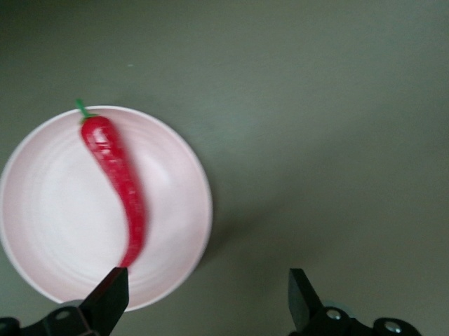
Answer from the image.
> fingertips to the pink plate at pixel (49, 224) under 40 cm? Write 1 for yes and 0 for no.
1
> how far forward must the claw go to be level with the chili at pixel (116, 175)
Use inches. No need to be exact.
Roughly 3 in
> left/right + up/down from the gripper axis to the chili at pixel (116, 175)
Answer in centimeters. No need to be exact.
9 cm to the left; 5 cm up
